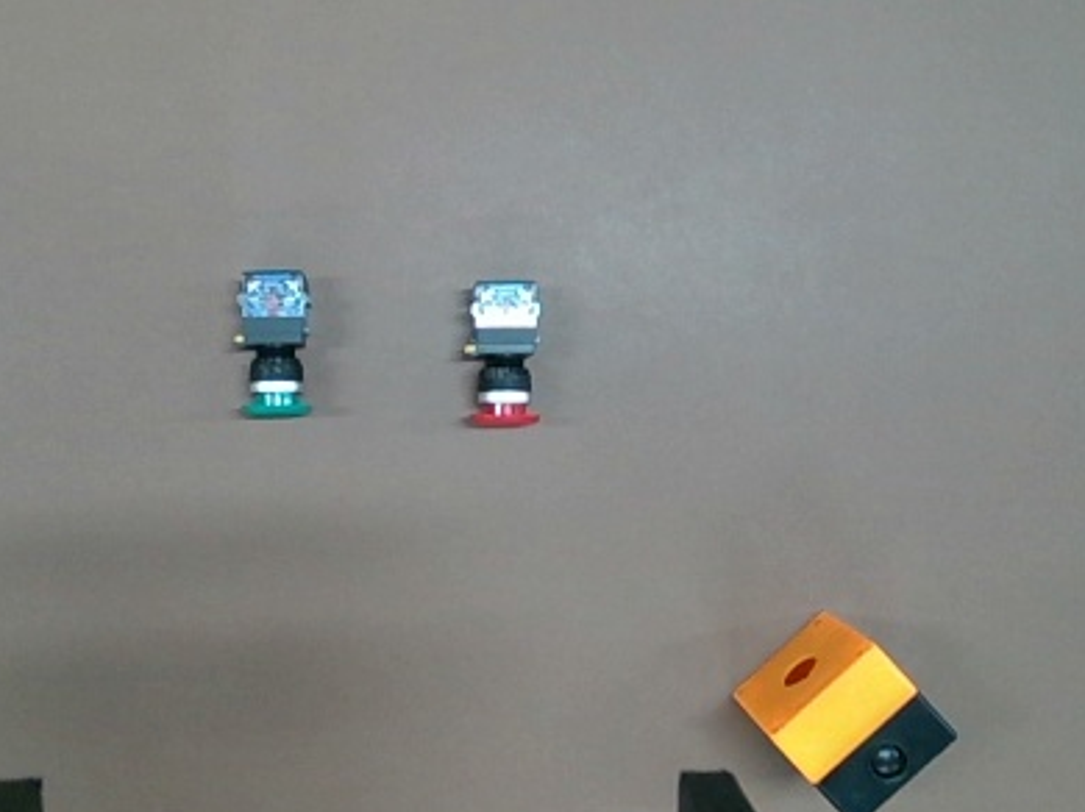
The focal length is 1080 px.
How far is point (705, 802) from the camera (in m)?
0.153
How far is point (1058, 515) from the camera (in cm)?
60.8
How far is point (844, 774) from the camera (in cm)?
53.8
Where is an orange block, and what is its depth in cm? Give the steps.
Position in the image: (827, 691)
Edge pixels: (774, 740), (876, 646)
Size in the image = sqrt((876 - 774)**2 + (740 - 646)**2) = 139 px
True size ~ 7.0 cm
Distance = focal length * true size / size in the image = 1080 * 7.0 / 139 = 54.4 cm
